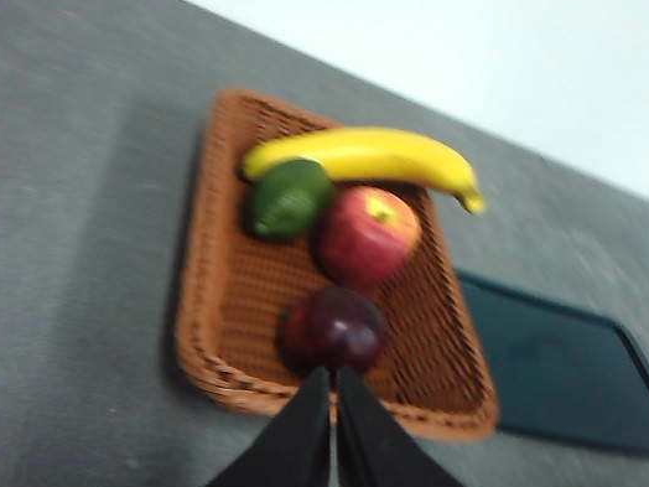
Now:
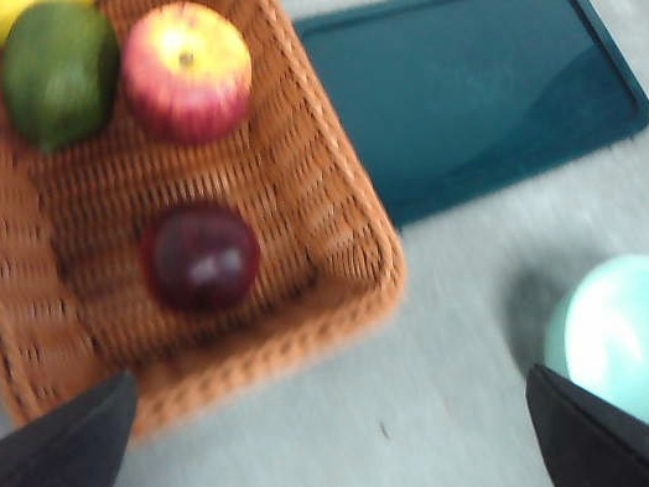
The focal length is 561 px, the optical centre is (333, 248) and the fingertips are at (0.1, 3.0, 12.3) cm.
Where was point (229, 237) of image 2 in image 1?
[374, 319]
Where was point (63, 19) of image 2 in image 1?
[313, 169]
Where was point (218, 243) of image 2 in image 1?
[365, 317]
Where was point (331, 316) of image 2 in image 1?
[430, 413]
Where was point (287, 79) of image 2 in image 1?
[432, 266]
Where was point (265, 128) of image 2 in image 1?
[397, 296]
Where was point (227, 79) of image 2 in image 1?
[402, 236]
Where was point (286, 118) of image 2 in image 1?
[420, 289]
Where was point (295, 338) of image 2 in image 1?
[399, 410]
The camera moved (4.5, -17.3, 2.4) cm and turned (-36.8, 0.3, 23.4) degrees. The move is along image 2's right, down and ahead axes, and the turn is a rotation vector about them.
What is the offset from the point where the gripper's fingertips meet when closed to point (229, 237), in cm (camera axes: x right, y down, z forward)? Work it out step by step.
In image 1: (374, 319)
Lens distortion: small
Without the rotation = (374, 319) rotated by (36.8, -0.3, -23.4) degrees = (323, -86)
Parallax in y = -86 − 237 = -323 px
Pixels from centre = -86 − 248 = -334 px
Depth = (focal length × move down − pixels from centre × move ahead) ÷ parallax = (561 × (-17.3) − (-334) × 2.4) ÷ (-323) = (-9705.3 − (-801.6)) ÷ (-323) = -8903.7 ÷ (-323) = 27.6 cm
Right of the camera = (x − centre x) × depth ÷ focal length = (229 − 333) × 27.6 ÷ 561 = -5.1 cm
Down from the camera = (y − centre y) × depth ÷ focal length = (237 − 248) × 27.6 ÷ 561 = -0.5 cm
Offset = (right, down, depth) − fingertips = (-5.1, -0.5, 27.6) − (0.1, 3.0, 12.3) = (-5.2, -3.5, 15.3) cm
If I closed now, would that point be between the fingertips? no
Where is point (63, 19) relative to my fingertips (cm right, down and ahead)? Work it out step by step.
In image 1: (313, 169)
Lens distortion: small
Without the rotation = (313, 169) rotated by (36.8, -0.3, -23.4) degrees = (167, -270)
Parallax in y = -270 − 19 = -289 px
Pixels from centre = -270 − 248 = -518 px
Depth = (focal length × move down − pixels from centre × move ahead) ÷ parallax = (561 × (-17.3) − (-518) × 2.4) ÷ (-289) = (-9705.3 − (-1243.2)) ÷ (-289) = -8462.1 ÷ (-289) = 29.3 cm
Right of the camera = (x − centre x) × depth ÷ focal length = (63 − 333) × 29.3 ÷ 561 = -14.1 cm
Down from the camera = (y − centre y) × depth ÷ focal length = (19 − 248) × 29.3 ÷ 561 = -12.0 cm
Offset = (right, down, depth) − fingertips = (-14.1, -12.0, 29.3) − (0.1, 3.0, 12.3) = (-14.2, -15.0, 17.0) cm
If I closed now, would that point be between the fingertips? no
